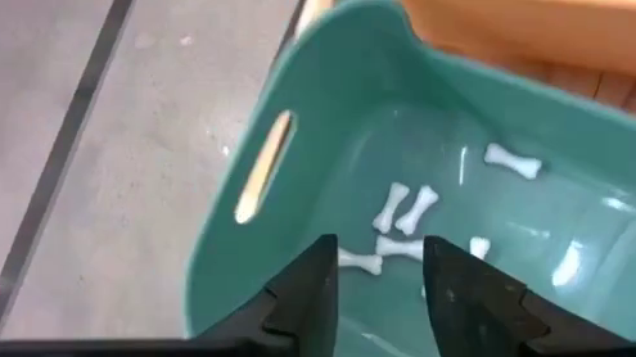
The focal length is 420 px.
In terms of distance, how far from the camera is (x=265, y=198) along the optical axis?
0.17 meters

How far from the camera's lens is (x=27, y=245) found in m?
1.37

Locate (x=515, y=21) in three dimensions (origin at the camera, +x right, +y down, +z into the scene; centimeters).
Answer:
(7.3, -5.8, 14.8)

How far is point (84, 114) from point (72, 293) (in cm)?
55.1

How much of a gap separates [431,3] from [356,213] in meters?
0.10

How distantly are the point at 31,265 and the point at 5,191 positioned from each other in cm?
27.3

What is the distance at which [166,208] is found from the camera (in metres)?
1.21

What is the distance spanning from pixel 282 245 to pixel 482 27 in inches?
5.03

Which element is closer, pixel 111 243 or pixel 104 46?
pixel 111 243

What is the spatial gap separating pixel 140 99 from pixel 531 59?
128.6cm

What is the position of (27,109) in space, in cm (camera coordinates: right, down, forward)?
(-96.5, -22.9, 143.9)

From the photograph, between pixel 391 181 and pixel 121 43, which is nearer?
pixel 391 181

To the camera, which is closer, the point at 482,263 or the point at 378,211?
the point at 482,263

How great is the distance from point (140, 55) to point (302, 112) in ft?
4.32

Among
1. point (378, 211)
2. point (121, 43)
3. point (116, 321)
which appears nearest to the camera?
point (378, 211)

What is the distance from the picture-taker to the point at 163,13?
4.290 ft

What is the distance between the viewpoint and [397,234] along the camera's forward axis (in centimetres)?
19.9

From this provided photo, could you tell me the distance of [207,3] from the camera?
4.137ft

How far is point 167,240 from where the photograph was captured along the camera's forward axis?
1193 mm

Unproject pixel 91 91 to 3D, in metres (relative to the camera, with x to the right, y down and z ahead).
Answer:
(-0.713, -0.275, 1.359)

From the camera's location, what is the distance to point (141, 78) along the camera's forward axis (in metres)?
1.30

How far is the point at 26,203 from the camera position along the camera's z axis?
1393 mm

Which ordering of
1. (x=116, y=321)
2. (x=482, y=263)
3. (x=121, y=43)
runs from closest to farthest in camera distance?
(x=482, y=263) → (x=116, y=321) → (x=121, y=43)
